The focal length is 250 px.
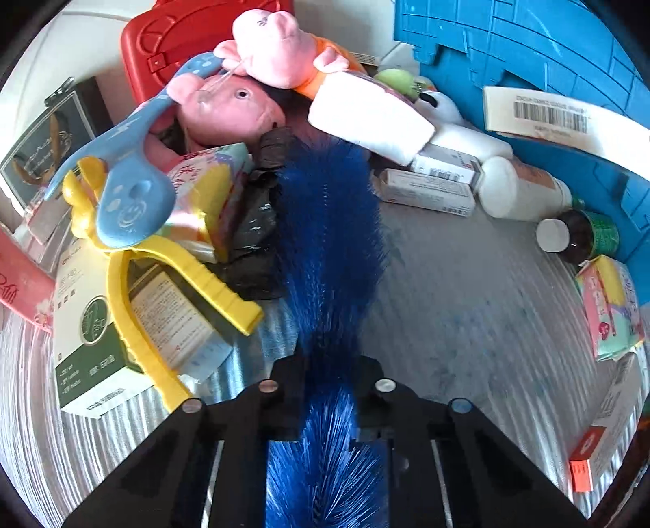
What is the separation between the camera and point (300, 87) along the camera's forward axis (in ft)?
0.704

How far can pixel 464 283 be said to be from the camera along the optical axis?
14.4 cm

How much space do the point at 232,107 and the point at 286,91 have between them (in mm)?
74

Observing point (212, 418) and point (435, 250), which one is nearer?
point (212, 418)

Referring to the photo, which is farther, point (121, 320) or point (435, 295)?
point (435, 295)

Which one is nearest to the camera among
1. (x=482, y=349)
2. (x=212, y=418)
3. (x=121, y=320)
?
(x=212, y=418)

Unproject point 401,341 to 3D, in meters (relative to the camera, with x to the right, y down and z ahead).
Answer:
(0.042, 0.036, 0.127)

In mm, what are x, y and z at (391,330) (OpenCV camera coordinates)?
(37, 31, 130)

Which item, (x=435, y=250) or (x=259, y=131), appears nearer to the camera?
(x=435, y=250)

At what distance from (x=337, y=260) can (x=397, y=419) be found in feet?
0.253

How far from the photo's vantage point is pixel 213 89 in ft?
0.538

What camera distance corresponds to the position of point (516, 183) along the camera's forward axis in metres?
0.134

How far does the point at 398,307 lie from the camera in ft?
0.452

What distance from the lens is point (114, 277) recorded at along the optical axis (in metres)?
0.103

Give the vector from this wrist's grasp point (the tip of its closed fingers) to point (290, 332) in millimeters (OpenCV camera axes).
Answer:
(-18, -3, 2)

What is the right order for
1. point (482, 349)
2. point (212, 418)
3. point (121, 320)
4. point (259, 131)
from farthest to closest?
point (259, 131)
point (482, 349)
point (121, 320)
point (212, 418)

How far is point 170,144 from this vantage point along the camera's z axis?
19.4cm

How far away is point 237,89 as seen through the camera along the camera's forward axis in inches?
6.88

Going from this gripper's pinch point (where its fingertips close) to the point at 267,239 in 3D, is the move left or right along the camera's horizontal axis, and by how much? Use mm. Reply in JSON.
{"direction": "left", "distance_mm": 29}

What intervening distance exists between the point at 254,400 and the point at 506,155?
0.878ft

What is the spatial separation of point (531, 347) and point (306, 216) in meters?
0.167

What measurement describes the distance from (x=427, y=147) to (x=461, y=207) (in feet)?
0.196

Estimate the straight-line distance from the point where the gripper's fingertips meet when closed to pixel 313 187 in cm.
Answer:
8.7

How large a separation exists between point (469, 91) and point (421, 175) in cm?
23.4

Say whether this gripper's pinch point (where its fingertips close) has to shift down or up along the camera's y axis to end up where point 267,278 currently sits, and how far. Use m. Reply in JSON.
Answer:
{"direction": "up", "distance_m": 0.033}

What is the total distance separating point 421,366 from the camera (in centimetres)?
11.9

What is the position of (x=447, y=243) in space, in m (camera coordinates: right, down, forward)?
(0.088, -0.022, 0.161)
